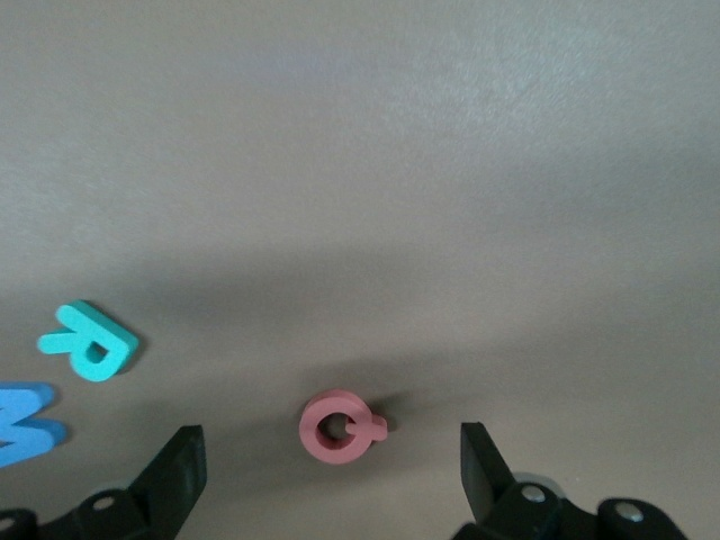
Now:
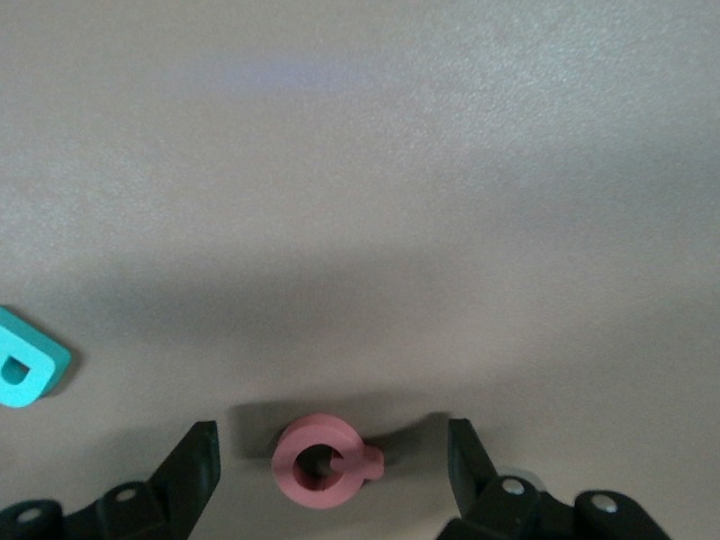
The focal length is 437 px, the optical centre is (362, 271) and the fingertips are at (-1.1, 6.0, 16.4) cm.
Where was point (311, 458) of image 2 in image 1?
[331, 422]
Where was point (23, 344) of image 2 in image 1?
[102, 332]
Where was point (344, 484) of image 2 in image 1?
[357, 444]
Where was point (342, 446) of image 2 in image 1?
[355, 414]
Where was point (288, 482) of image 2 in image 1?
[312, 442]
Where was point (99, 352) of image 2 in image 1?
[160, 338]
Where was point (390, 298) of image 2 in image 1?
[395, 286]
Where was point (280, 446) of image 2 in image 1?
[305, 414]
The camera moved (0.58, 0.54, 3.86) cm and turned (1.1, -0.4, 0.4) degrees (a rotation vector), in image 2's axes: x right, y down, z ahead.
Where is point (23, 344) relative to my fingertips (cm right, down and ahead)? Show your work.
Match in image 1: (102, 332)
Lens distortion: small
With the camera's turn undone = (102, 332) rotated by (-1.1, 0.4, -0.4) degrees = (106, 342)
Disparity in x = 106 - 23 = 83 px
Pixels from centre = 106 - 362 = -256 px
Depth = (focal length * move right - pixels from centre * move ahead) / disparity = (437 * 0.58 - (-256) * 3.86) / 83 = (253.46 - (-988.16)) / 83 = 1241.62 / 83 = 15.0 cm
Right of the camera = (x - centre x) * depth / focal length = (23 - 362) * 15.0 / 437 = -11.6 cm
Down from the camera = (y - centre y) * depth / focal length = (344 - 271) * 15.0 / 437 = 2.5 cm
Offset = (right, down, depth) - fingertips = (-11.6, 2.5, 15.0) - (-1.1, 6.0, 16.4) = (-10.5, -3.5, -1.4) cm
If I closed now, would that point be between the fingertips? no
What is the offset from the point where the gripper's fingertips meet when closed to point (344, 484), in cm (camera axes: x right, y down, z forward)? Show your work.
Match in image 1: (357, 444)
Lens distortion: small
With the camera's turn undone = (357, 444) rotated by (-1.1, 0.4, -0.4) degrees = (361, 454)
Disparity in y = 454 - 484 = -30 px
Pixels from centre = 454 - 271 = 183 px
Depth = (focal length * move down - pixels from centre * move ahead) / disparity = (437 * 0.54 - 183 * 3.86) / (-30) = (235.98 - 706.38) / (-30) = -470.4 / (-30) = 15.7 cm
Right of the camera = (x - centre x) * depth / focal length = (344 - 362) * 15.7 / 437 = -0.6 cm
Down from the camera = (y - centre y) * depth / focal length = (484 - 271) * 15.7 / 437 = 7.7 cm
Offset = (right, down, depth) - fingertips = (-0.6, 7.7, 15.7) - (-1.1, 6.0, 16.4) = (0.5, 1.7, -0.7) cm
If I closed now, would that point be between the fingertips? maybe
